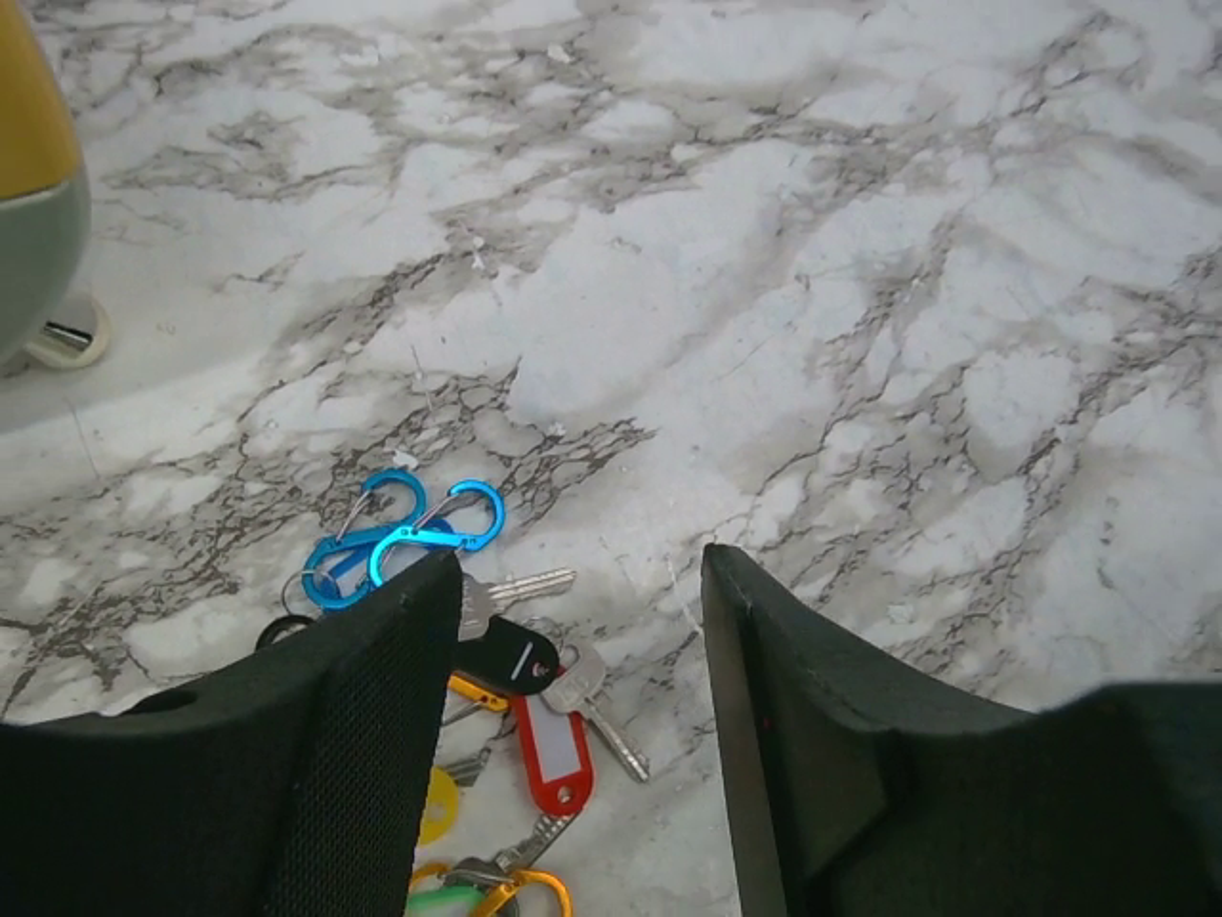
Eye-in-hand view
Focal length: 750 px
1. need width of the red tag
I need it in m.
0.021
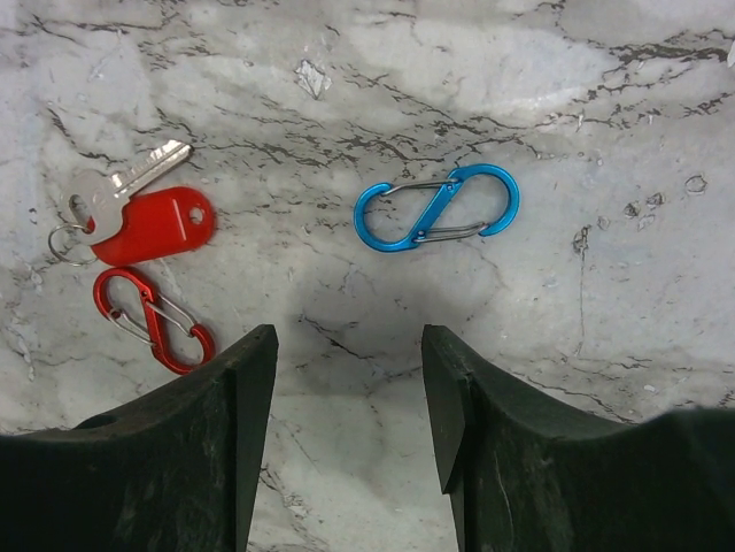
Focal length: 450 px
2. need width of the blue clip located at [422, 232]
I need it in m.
0.019
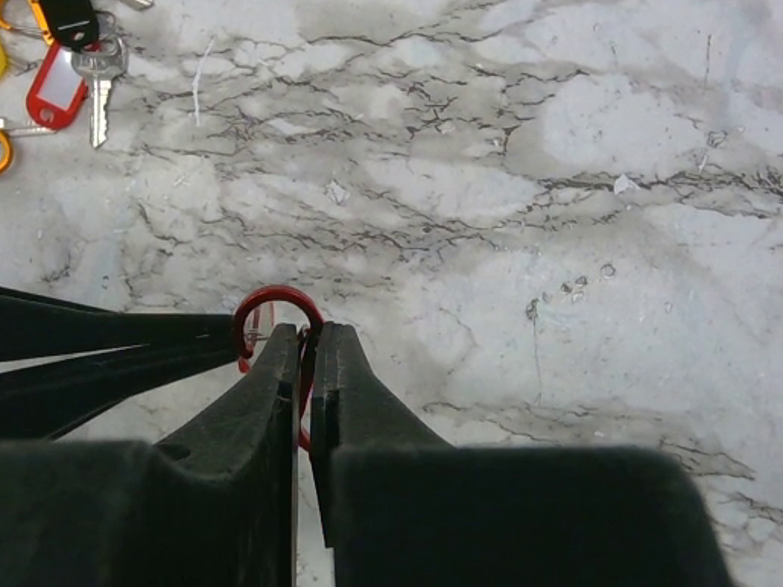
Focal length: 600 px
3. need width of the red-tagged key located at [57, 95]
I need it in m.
0.024
